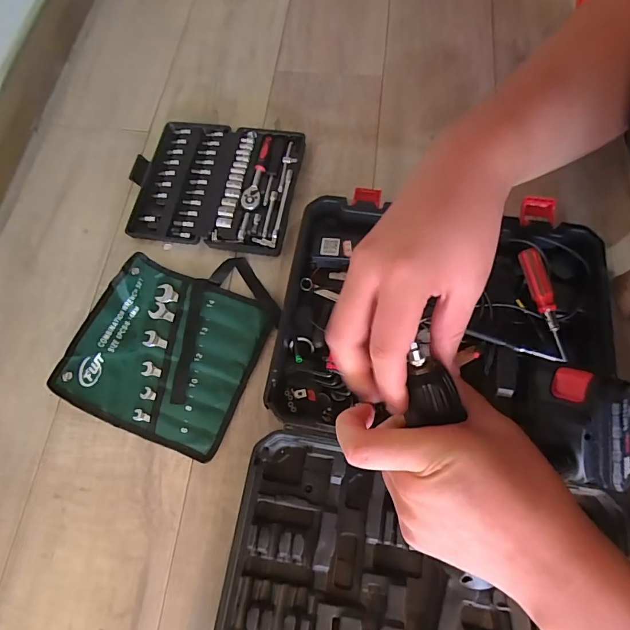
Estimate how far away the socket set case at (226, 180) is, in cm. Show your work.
Endpoints: (130, 174), (293, 194)
Physical size: about 26.9 cm
Size in pixels = sqrt((293 - 130)^2 + (194 - 174)^2) = 164 px
Focal length: about 400 px
Distance = focal length * physical size / size in pixels = 400 * 26.9 / 164 = 65.6 cm
